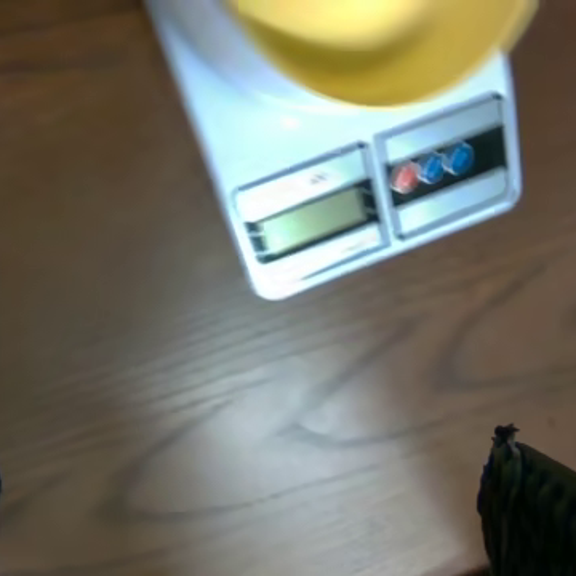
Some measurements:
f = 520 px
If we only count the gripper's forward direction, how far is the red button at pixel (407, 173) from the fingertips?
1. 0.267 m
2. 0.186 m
2

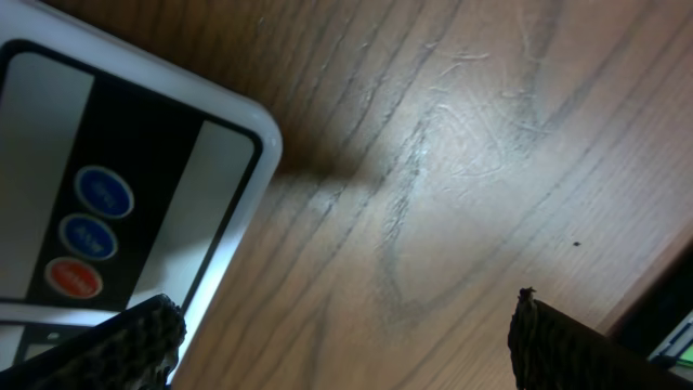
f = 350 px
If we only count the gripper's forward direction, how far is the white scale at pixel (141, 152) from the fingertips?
0.011 m

